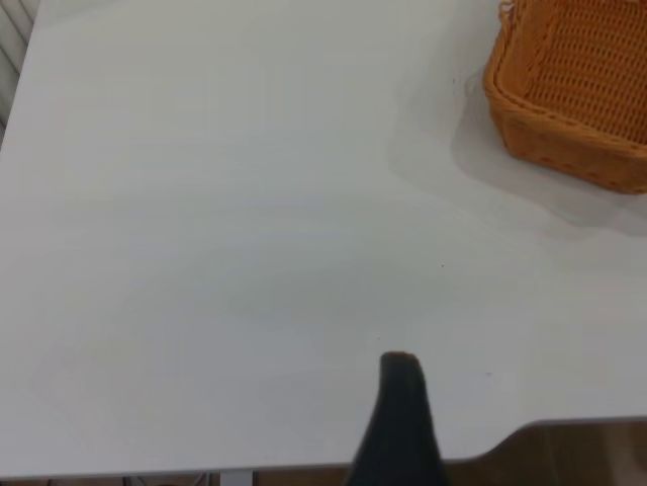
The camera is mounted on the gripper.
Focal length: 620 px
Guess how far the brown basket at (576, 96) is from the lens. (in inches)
Approximately 23.4 inches
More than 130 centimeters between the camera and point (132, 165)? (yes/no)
No
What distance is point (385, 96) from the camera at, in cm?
Approximately 61.1 centimeters
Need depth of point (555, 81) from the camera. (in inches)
Approximately 23.8 inches
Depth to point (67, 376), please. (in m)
Approximately 0.485 meters
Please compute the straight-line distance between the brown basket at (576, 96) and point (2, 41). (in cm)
Approximately 58.6 centimeters
